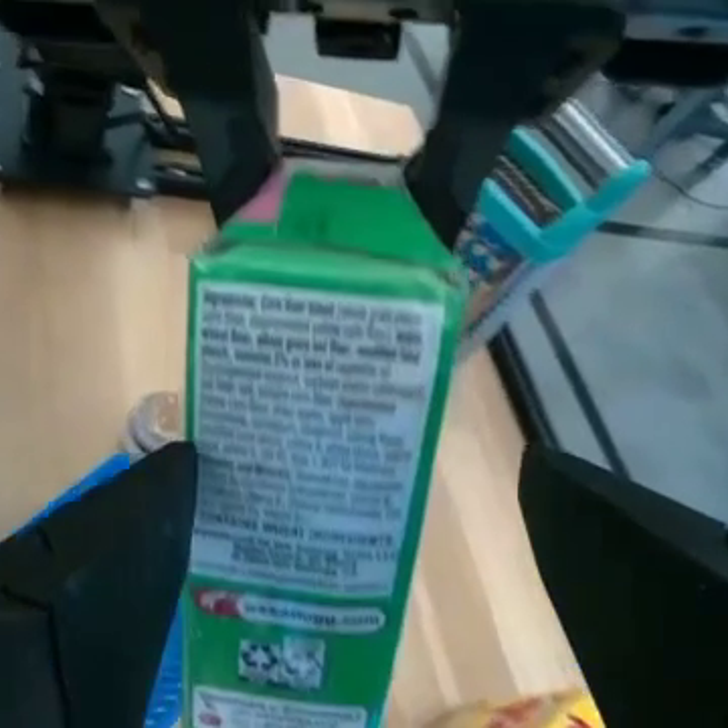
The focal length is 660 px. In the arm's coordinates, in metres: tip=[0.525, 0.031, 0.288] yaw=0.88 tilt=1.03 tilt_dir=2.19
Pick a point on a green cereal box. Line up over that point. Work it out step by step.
Green cereal box: pixel (328, 286)
Spot straight below the gripper: (367, 473)
Error right in the image: about -0.018 m
Error up in the image: about 0.017 m
Image right, in the arm's axes = (cos(yaw), sin(yaw)) = (cos(0.88), sin(0.88)) = (0.637, 0.771)
Image up, in the arm's axes = (-sin(yaw), cos(yaw)) = (-0.771, 0.637)
Move = error right * image right + error up * image up = -0.018 * (0.637, 0.771) + 0.017 * (-0.771, 0.637) = (-0.025, -0.003) m
Goal = tip + move = (0.525, 0.031) + (-0.025, -0.003) = (0.500, 0.028) m
Length of the move = sqrt((-0.025)^2 + (-0.003)^2) = 0.025 m
Lined up to begin with (within 0.02 m)? 0.025 >= 0.02, so no
